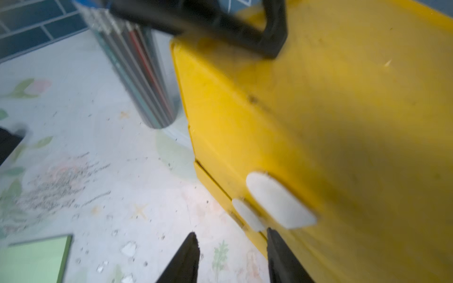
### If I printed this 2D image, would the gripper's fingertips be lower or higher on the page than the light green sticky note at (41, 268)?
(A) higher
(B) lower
A

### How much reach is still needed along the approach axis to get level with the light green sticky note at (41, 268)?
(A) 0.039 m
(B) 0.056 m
B

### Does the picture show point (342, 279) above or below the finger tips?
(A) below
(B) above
A

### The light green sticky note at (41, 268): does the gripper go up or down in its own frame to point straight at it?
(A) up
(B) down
B

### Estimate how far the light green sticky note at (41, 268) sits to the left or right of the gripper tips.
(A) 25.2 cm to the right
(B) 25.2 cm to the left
B

